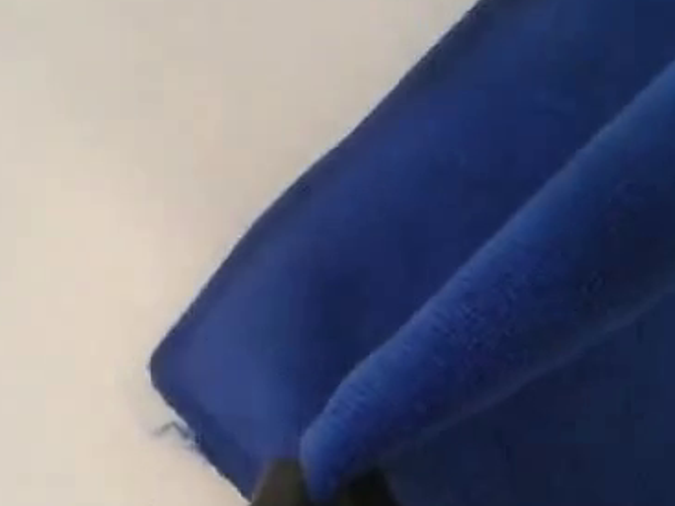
Query: Depth of the spot at (70, 271) from the viewer? In centimetres, please.
Result: 25.9 centimetres
Query: Please tell me the depth of the spot at (197, 162) as seen from the camera. In centimetres, please.
Result: 26.2 centimetres
Query: What's the depth of the spot at (15, 273) in this frame? In centimetres, please.
Result: 26.3 centimetres
Query: Can you tell how far the spot at (65, 291) is from the camera? In centimetres, please.
Result: 25.8 centimetres
Query: What's the spatial distance between the spot at (65, 291) and the spot at (247, 131)? In centimetres, please.
Result: 7.0 centimetres
Query: distance from camera to the spot at (45, 236)? In centimetres, please.
Result: 26.4 centimetres
Query: How far from the camera would you say the spot at (247, 131) is? In centimetres, please.
Result: 26.2 centimetres
Query: How far away from the viewer does the spot at (8, 357) sit? In centimetres, please.
Result: 25.5 centimetres
